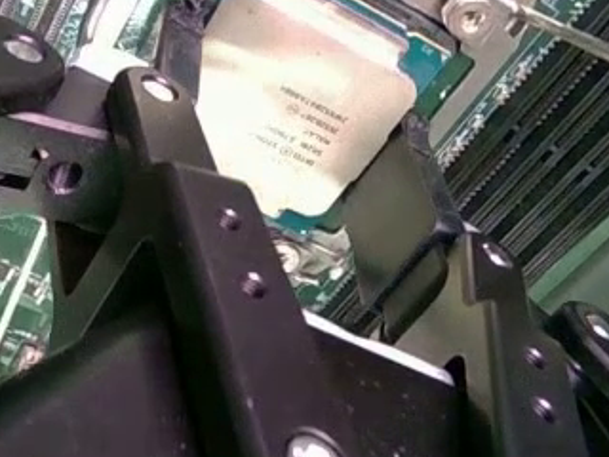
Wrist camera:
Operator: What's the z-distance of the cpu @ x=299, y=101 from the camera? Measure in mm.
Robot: The depth is 144 mm.
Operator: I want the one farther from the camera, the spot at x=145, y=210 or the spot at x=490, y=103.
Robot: It would be the spot at x=490, y=103.
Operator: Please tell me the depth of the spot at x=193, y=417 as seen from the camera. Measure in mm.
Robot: About 70 mm from the camera.
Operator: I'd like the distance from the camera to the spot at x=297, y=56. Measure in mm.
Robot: Looks like 139 mm.
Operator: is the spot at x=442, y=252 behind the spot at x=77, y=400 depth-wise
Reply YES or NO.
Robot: YES
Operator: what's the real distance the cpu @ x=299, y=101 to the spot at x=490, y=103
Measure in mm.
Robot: About 43 mm, straight-line.
